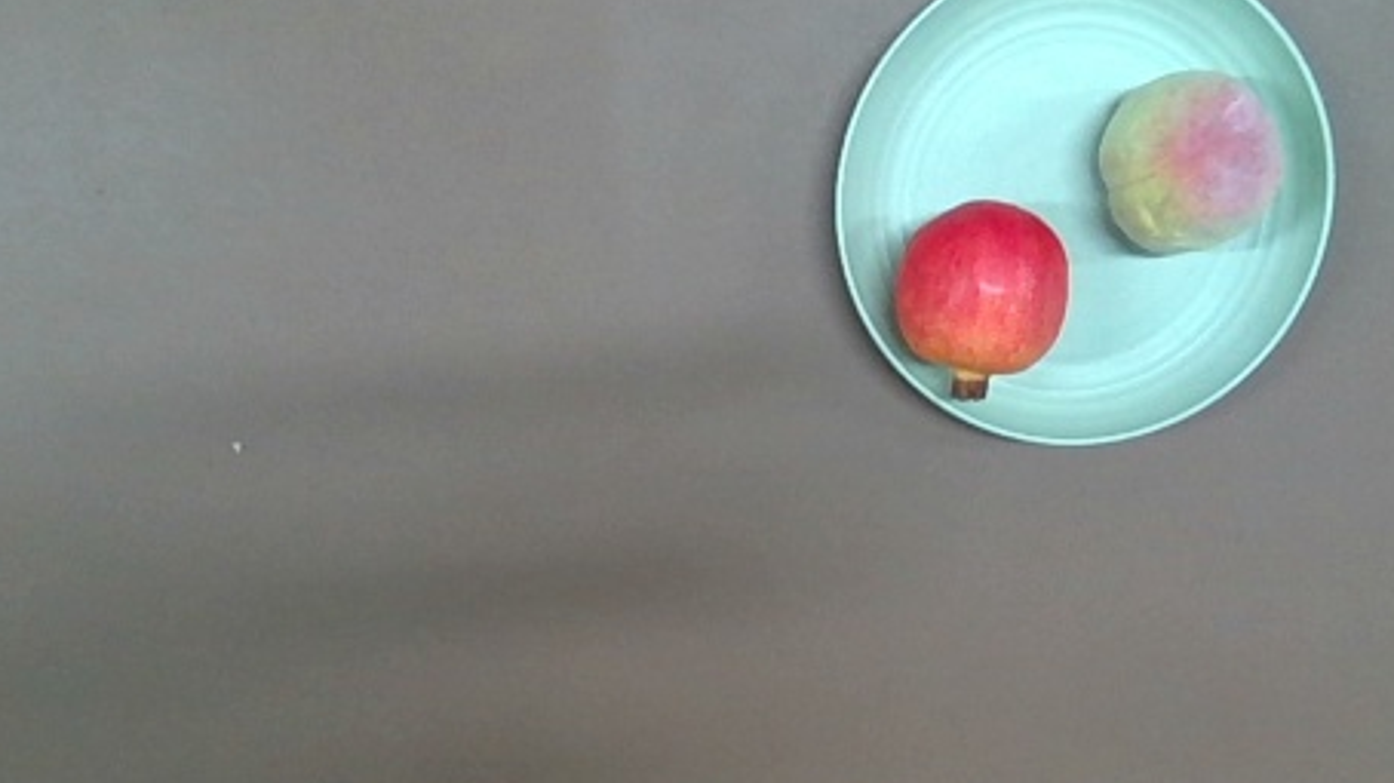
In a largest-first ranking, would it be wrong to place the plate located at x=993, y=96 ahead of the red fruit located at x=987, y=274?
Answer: no
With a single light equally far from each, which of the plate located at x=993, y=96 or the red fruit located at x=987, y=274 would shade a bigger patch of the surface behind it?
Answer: the plate
